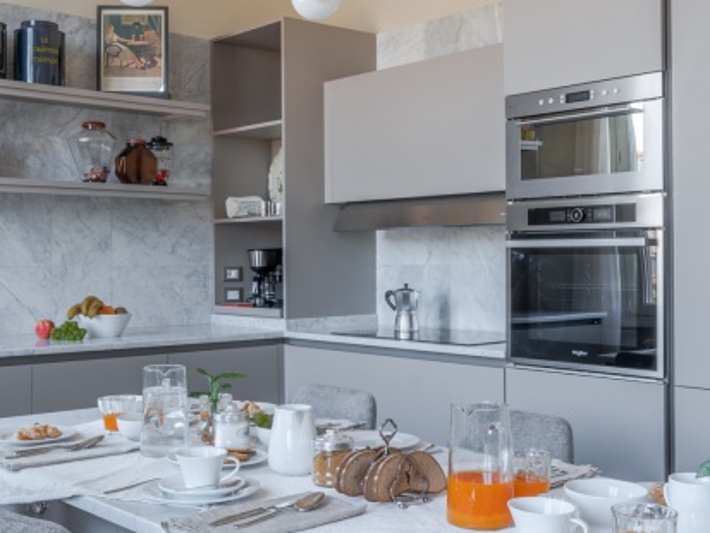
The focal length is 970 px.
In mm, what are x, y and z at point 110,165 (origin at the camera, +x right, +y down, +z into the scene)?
(-1143, -468, 4481)

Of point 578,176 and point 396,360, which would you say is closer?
point 578,176

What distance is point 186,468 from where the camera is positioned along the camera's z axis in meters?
1.77

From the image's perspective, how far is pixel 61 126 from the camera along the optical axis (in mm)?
4317

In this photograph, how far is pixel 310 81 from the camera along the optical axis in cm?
456

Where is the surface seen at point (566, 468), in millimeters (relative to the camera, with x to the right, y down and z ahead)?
(436, 421, 2037)

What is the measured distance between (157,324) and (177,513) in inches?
122

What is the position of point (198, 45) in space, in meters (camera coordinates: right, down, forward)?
(-0.79, -1.11, 4.85)

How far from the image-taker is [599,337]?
3.24 metres

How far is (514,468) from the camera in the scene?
168cm

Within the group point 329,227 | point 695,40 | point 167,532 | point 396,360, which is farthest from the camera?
point 329,227

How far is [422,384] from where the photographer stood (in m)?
3.81

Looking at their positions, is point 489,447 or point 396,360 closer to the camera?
point 489,447

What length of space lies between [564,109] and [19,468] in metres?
2.15

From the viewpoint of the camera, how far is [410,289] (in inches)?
182

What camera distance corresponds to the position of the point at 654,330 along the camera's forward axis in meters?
3.09

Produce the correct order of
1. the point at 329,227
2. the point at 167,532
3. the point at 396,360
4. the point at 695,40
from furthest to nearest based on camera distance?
the point at 329,227 → the point at 396,360 → the point at 695,40 → the point at 167,532

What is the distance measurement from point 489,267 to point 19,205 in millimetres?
2090

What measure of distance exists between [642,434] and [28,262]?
2.66 metres

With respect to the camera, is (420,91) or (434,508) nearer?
(434,508)

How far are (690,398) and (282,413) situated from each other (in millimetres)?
1535

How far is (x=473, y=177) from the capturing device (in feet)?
12.7

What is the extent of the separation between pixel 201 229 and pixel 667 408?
8.56 feet
